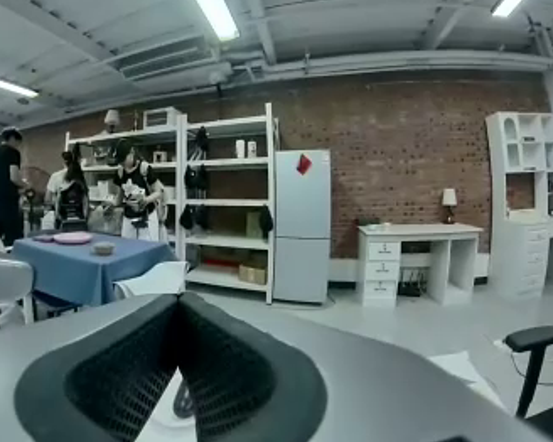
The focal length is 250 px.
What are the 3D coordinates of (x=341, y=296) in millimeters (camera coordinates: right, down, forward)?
(702, 791, 2872)

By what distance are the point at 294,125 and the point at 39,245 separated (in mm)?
2850

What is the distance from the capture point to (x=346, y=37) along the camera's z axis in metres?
2.61

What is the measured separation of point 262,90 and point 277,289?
2.35 metres

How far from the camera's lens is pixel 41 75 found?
7.537ft

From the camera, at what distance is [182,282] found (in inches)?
49.48

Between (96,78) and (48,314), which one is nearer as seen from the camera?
(48,314)

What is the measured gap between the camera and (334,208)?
3.07 meters

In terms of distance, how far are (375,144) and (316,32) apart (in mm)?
1398

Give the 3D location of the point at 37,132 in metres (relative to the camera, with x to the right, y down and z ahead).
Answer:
(-4.946, -1.759, 3.595)

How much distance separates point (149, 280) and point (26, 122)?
5954mm

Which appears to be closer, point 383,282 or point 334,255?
point 383,282

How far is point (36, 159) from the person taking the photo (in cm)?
365.4

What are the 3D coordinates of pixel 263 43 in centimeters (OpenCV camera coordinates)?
(-1.7, -183.2, 233.5)

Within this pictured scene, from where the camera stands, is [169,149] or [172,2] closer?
[172,2]

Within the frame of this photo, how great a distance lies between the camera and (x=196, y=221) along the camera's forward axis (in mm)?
2668

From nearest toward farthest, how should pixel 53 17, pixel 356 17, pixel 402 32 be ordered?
pixel 53 17 → pixel 356 17 → pixel 402 32

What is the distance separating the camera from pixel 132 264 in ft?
3.88

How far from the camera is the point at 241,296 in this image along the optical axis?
271.0 centimetres

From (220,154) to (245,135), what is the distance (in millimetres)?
405

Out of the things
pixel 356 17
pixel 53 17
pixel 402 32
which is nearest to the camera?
pixel 53 17

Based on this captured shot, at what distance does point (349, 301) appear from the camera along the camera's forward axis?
2.75m

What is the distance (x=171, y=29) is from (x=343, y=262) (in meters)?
3.20
